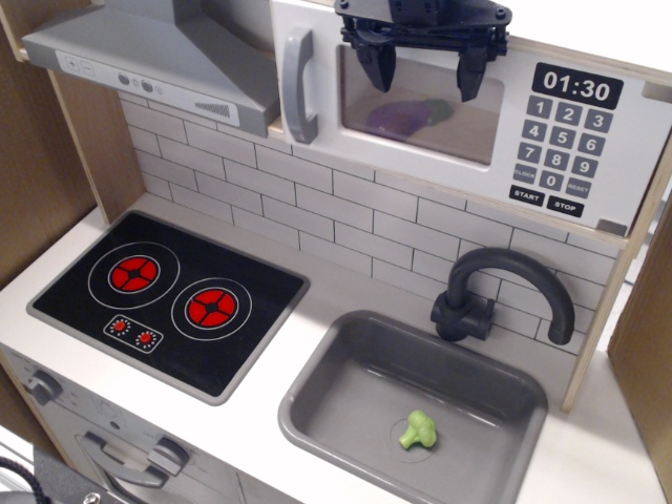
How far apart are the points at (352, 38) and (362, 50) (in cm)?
1.3
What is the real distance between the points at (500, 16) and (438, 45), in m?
0.042
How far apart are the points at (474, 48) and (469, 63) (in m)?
0.010
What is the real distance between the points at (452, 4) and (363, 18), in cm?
5.1
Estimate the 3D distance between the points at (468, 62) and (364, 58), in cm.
6.5
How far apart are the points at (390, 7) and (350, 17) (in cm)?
2.4
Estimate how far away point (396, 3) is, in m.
0.351
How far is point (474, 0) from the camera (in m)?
0.363
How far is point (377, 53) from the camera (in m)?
0.392
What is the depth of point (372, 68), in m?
0.407
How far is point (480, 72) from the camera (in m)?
0.382
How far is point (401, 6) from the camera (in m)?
0.352
